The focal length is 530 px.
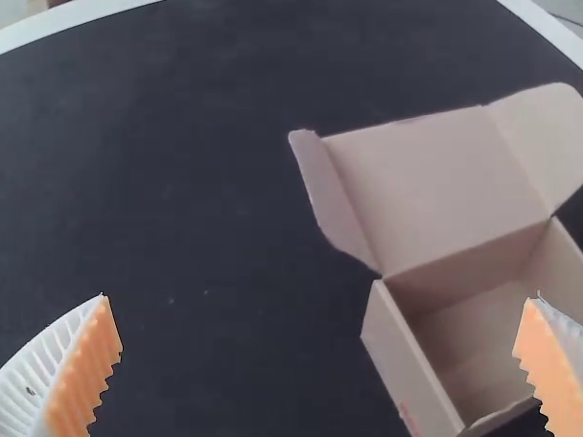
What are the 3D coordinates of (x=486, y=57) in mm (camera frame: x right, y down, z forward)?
(290, -243, 717)

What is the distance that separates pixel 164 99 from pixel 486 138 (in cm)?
39.6

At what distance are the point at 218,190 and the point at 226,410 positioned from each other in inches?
9.13

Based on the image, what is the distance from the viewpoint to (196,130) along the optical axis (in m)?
0.592

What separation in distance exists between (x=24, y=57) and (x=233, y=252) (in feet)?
1.815

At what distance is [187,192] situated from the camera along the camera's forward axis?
1.741ft

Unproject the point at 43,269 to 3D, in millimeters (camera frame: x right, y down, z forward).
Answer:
(-246, 50, 464)

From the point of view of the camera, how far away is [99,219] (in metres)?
0.506

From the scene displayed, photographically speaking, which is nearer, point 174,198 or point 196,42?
point 174,198

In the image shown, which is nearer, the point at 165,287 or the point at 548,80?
the point at 165,287

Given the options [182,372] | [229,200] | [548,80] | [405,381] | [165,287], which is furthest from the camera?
[548,80]

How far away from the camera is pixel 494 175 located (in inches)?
15.85

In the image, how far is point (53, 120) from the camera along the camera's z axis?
0.612 metres

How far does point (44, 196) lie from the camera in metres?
0.526

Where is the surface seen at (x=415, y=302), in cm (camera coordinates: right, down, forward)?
(9.7, 6.6, 40.2)

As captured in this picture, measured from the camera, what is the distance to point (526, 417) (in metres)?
0.372

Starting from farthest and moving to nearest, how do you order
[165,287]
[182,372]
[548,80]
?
[548,80], [165,287], [182,372]

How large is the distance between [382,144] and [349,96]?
0.806 ft

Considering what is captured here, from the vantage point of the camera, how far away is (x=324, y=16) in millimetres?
773

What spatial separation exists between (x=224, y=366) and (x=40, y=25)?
744 millimetres

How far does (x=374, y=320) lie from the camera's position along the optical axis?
380mm
